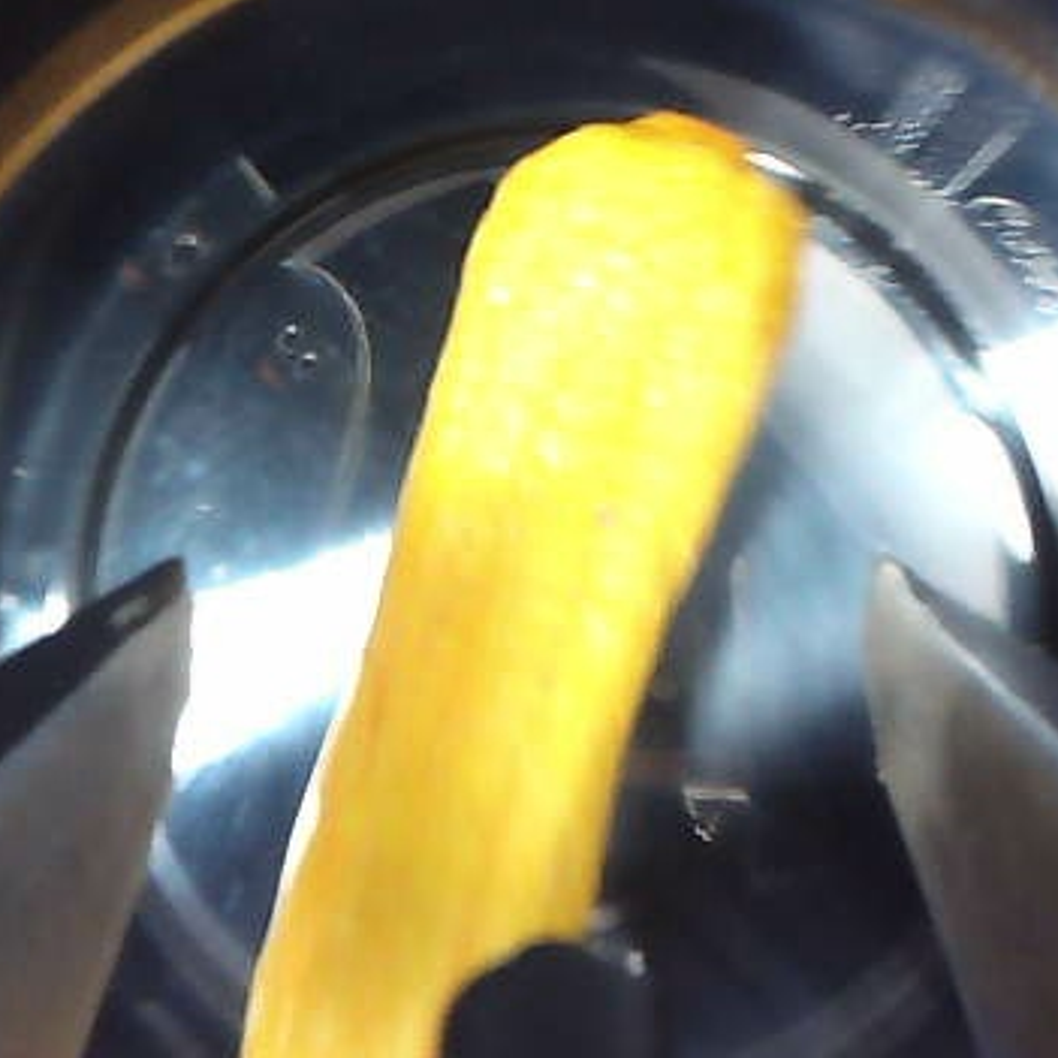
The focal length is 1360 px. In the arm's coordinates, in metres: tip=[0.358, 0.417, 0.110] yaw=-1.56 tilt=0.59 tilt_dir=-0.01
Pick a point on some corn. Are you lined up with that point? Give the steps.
Corn: at (559, 550)
Going straight down, the gripper lands at: (531, 594)
Error right in the picture ≈ 0.003 m
Error up in the picture ≈ 0.005 m
Picture right, in the arm's axes = (cos(yaw), sin(yaw)) = (cos(-1.56), sin(-1.56)) = (0.011, -1.000)
Picture up, in the arm's axes = (-sin(yaw), cos(yaw)) = (1.000, 0.011)
Move = error right * picture right + error up * picture up = 0.003 * (0.011, -1.000) + 0.005 * (1.000, 0.011) = (0.005, -0.003) m
Target = tip + move = (0.358, 0.417) + (0.005, -0.003) = (0.363, 0.414) m
Length of the move = sqrt(0.005^2 + (-0.003)^2) = 0.006 m
Lined up (within 0.02 m)? 0.006 < 0.02, so yes
